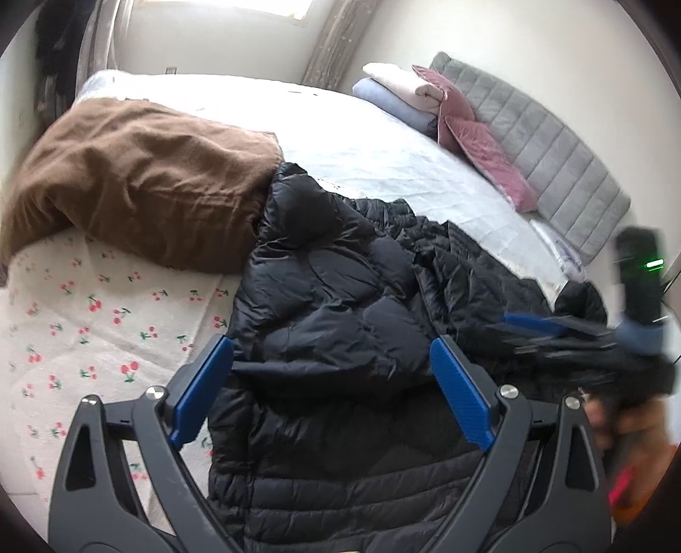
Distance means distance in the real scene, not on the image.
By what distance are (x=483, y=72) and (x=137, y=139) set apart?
2.02m

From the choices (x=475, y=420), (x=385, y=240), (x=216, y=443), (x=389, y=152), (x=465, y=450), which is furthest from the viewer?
(x=389, y=152)

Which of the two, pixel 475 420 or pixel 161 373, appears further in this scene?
pixel 161 373

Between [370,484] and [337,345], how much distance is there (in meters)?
0.10

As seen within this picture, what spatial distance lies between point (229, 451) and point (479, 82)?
209.7 centimetres

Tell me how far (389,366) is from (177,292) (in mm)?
173

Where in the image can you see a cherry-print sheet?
(107, 323)

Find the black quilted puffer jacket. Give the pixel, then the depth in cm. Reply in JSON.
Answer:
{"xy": [341, 306], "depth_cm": 18.9}

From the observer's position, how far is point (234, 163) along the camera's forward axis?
0.728 ft

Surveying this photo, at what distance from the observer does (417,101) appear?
1.15m

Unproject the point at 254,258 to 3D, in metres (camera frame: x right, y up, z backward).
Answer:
(-0.060, 0.009, -0.197)

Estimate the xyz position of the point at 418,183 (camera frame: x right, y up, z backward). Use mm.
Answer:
(202, 201, -563)

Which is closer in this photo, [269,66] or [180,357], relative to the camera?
[180,357]

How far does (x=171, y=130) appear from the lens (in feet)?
0.69

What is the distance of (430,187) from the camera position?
0.59 m

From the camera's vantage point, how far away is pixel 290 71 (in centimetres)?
173.0

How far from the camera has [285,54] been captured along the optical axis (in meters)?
1.57

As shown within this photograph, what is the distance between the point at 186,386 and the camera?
0.236 ft

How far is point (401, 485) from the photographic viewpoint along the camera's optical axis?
137 millimetres
